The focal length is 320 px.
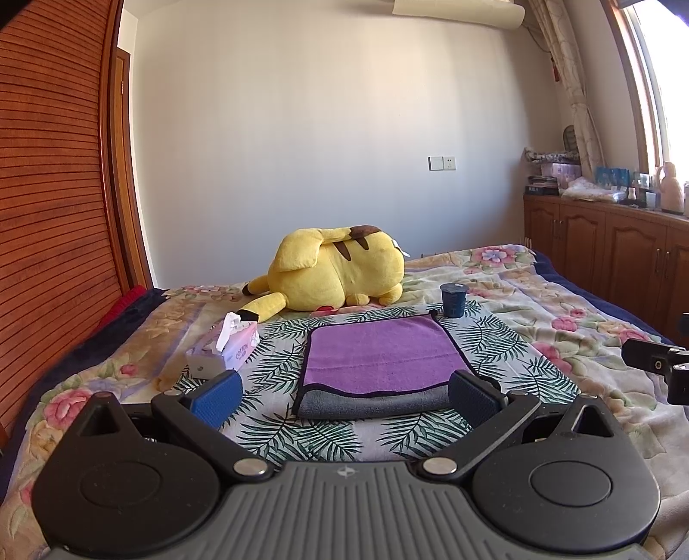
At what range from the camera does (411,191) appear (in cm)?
180.0

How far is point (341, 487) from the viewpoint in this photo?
0.054 m

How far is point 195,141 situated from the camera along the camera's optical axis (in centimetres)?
160.7

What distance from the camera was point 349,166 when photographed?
173.4 cm

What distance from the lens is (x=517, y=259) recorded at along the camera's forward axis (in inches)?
42.69

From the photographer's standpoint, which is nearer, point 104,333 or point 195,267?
point 104,333

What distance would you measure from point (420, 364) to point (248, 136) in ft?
5.514

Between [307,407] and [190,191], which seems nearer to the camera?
[307,407]

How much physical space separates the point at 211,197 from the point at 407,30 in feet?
5.282

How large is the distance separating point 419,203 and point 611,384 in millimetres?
1597

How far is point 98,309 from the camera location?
28.91 inches

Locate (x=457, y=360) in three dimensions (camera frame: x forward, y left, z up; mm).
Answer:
(529, -191, -107)

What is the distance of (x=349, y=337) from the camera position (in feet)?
2.157

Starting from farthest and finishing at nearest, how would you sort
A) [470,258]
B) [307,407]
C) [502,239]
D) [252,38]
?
[502,239], [252,38], [470,258], [307,407]

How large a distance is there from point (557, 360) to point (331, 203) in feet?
5.055

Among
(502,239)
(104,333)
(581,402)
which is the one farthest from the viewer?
(502,239)

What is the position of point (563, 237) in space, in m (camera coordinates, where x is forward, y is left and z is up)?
(1.478, -1.209, 0.343)

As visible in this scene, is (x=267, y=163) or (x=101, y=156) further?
(x=267, y=163)

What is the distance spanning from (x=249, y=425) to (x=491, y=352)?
43.3 centimetres

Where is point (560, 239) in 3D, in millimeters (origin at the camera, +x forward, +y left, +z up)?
(1517, -1212, 339)

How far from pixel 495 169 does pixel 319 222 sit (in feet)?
3.798

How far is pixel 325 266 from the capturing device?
85.7 centimetres

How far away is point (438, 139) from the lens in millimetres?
1696
